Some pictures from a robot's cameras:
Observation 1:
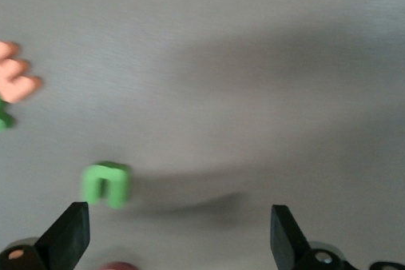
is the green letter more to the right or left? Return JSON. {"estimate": "left"}
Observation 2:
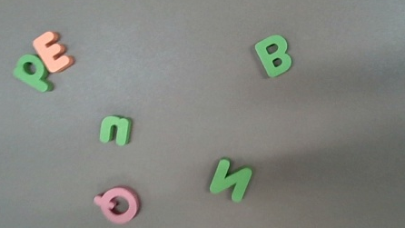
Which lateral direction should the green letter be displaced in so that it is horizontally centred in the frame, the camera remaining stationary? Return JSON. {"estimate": "left"}
